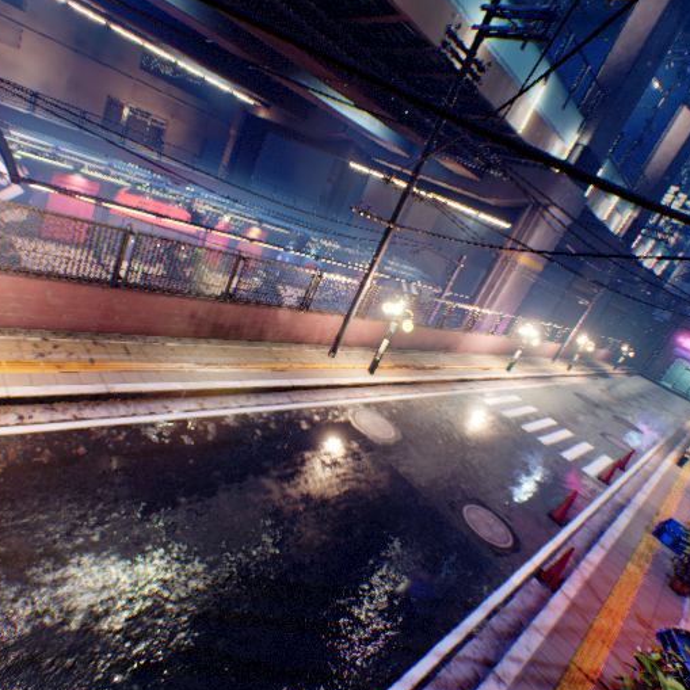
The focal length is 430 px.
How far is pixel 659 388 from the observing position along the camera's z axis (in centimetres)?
4295

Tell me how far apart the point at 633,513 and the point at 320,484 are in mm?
9469

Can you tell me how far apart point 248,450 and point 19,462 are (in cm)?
335

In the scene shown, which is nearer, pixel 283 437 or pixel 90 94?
pixel 283 437

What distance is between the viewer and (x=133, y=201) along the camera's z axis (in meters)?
28.9

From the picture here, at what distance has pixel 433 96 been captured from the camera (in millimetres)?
17642

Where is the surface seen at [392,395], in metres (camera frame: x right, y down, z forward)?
(1.36, 1.47, 12.84)

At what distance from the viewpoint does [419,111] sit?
18.8 metres

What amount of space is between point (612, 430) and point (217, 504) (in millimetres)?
19686

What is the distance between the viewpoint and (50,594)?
429 centimetres

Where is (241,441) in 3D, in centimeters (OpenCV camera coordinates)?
(-189, 174, 782)

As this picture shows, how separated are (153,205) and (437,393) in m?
25.4

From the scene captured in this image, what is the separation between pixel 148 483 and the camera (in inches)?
238

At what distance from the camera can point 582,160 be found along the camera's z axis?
21.8m

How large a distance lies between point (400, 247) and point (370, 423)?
104ft

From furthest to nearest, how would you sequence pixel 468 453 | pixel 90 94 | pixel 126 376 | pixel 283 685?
1. pixel 90 94
2. pixel 468 453
3. pixel 126 376
4. pixel 283 685

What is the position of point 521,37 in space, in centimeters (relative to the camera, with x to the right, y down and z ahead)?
(388, -682, 965)

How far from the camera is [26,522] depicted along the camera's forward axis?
480cm

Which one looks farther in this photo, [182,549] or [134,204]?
[134,204]

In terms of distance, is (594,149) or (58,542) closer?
(58,542)

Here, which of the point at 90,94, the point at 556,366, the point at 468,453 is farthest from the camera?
the point at 90,94

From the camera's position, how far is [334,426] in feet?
32.0

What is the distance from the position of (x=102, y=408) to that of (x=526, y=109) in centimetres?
1902
